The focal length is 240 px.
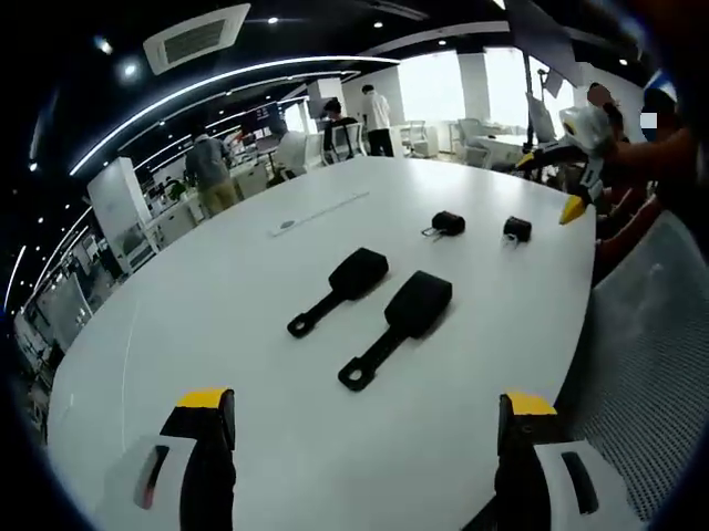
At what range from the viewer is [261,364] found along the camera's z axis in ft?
0.819

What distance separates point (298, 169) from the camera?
1.984 meters

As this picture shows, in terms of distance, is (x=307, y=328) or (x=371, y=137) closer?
(x=307, y=328)

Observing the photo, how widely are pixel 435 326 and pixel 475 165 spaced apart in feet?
8.611

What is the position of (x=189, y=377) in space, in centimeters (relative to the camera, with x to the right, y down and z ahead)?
(-24.4, 13.5, 23.9)

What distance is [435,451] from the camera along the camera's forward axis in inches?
5.98

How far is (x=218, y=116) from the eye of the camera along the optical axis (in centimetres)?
392.8

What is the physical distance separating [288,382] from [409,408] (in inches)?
5.08

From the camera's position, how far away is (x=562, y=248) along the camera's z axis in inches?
12.41

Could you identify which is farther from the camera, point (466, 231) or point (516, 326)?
point (466, 231)

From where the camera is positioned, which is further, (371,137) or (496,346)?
(371,137)

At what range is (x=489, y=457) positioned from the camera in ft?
0.441

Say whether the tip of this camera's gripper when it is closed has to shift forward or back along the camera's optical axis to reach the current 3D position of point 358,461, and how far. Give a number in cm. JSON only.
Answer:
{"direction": "forward", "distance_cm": 4.0}

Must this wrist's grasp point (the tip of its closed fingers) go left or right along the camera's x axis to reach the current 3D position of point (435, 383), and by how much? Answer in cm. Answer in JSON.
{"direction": "right", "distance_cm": 6.4}

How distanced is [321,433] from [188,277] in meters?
0.503

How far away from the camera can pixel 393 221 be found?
1.521 ft

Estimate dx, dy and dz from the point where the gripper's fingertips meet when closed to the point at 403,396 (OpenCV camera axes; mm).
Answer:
(33, 50, 84)

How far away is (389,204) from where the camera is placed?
1.781 feet

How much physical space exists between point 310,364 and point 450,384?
148mm

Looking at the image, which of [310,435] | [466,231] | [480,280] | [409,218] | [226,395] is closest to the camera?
[226,395]

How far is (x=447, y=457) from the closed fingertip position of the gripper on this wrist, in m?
0.113

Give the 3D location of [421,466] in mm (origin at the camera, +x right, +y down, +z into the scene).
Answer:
(46, 152, 144)

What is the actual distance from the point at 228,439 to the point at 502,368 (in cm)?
23.4

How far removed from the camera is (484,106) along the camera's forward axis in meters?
3.056

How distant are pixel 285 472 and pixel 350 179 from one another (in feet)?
2.699

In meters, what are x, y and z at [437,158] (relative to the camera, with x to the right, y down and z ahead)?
(1.347, -2.297, 3.844)

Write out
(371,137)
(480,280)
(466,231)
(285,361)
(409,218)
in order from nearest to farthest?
1. (285,361)
2. (480,280)
3. (466,231)
4. (409,218)
5. (371,137)
